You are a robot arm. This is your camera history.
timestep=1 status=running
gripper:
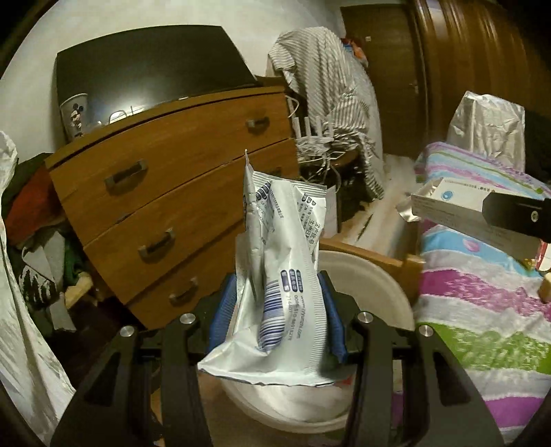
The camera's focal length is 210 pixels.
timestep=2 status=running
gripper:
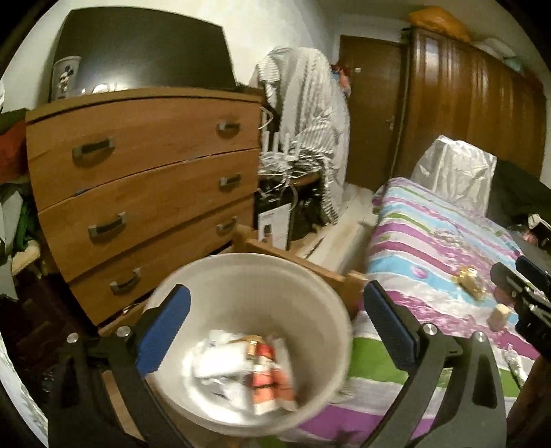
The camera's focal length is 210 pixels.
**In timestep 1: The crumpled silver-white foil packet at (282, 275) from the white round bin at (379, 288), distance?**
about 23.1 cm

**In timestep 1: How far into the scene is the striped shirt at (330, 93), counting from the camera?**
about 112.6 cm

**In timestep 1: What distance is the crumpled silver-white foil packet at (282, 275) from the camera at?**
about 8.7 cm

